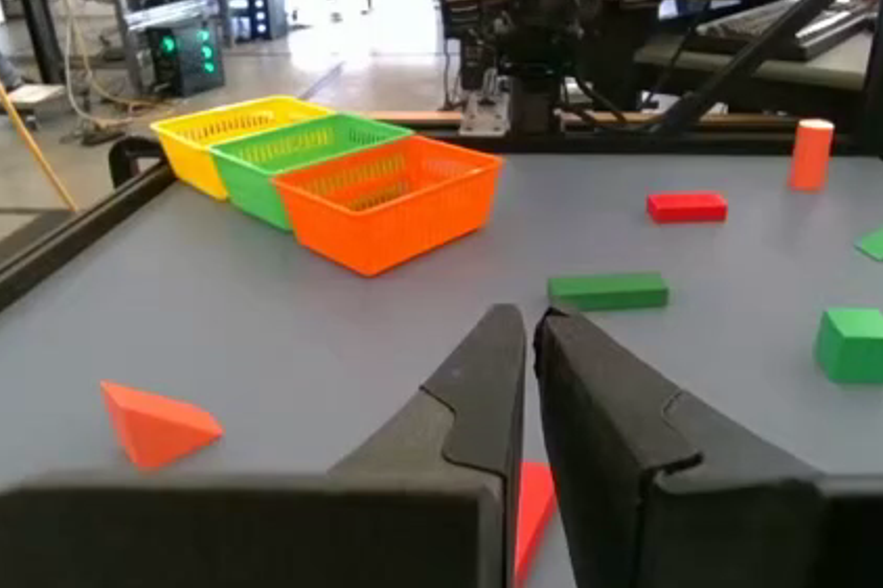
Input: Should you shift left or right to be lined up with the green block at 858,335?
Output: Right, no doubt.
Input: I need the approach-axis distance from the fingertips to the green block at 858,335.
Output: 21.5 cm along the approach axis.
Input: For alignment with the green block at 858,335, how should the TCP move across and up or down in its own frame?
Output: It's 19.4 cm right and 11.8 cm down.
